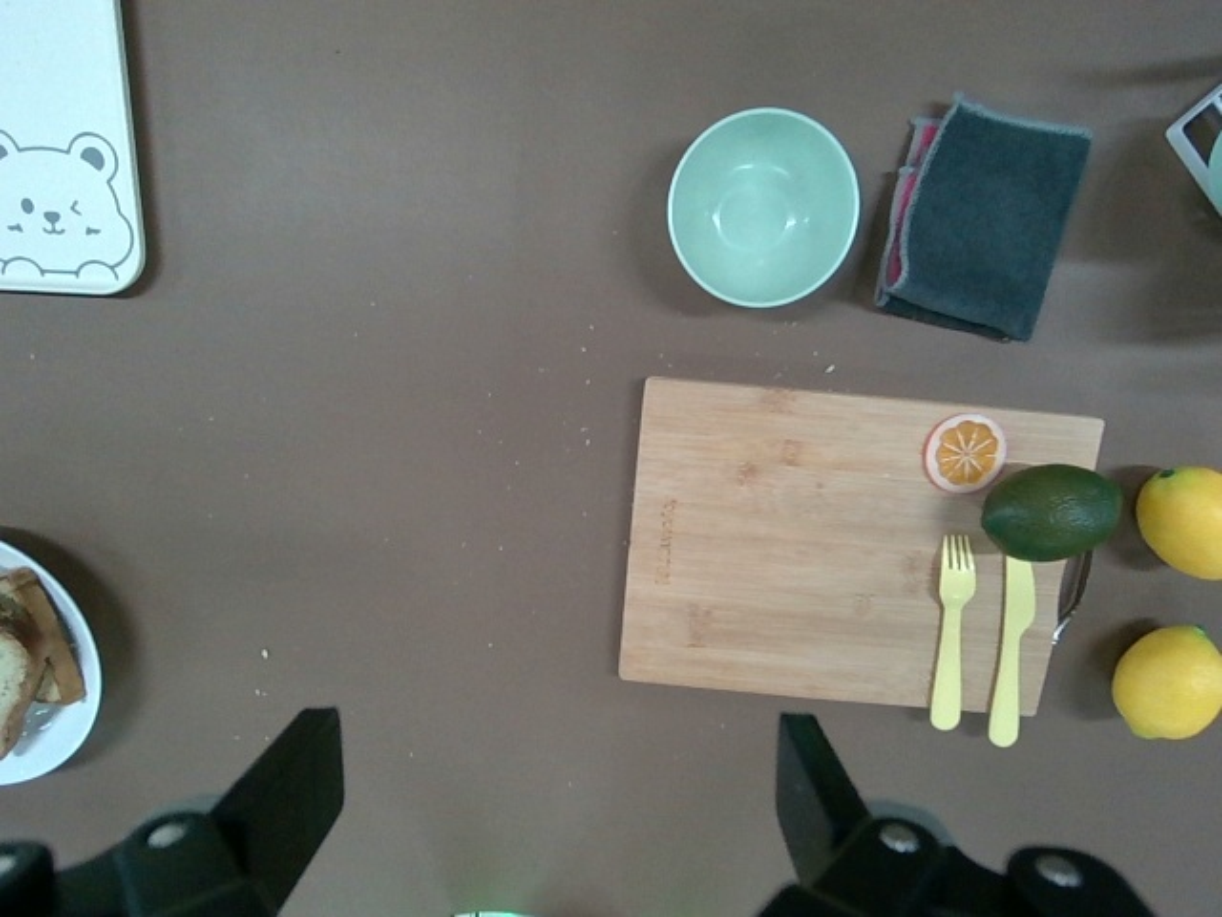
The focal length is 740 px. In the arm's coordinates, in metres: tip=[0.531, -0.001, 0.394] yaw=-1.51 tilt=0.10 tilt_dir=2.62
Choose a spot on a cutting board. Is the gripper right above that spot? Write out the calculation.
Cutting board: at (791, 520)
Spot straight below the gripper: (623, 438)
Offset right in the image: about 0.123 m
Offset up in the image: about -0.060 m
Image right, in the arm's axes = (cos(yaw), sin(yaw)) = (cos(-1.51), sin(-1.51)) = (0.061, -0.998)
Image up, in the arm's axes = (-sin(yaw), cos(yaw)) = (0.998, 0.061)
Move = offset right * image right + offset up * image up = 0.123 * (0.061, -0.998) + (-0.060) * (0.998, 0.061) = (-0.052, -0.126) m
Target = tip + move = (0.531, -0.001) + (-0.052, -0.126) = (0.479, -0.127) m
Distance to move = sqrt((-0.052)^2 + (-0.126)^2) = 0.136 m
Lined up (within 0.02 m)? 0.136 >= 0.02, so no
